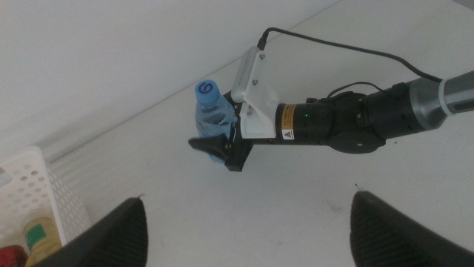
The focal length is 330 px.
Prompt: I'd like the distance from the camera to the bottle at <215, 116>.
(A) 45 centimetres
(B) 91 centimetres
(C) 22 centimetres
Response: A

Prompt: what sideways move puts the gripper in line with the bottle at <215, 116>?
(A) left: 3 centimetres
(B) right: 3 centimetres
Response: A

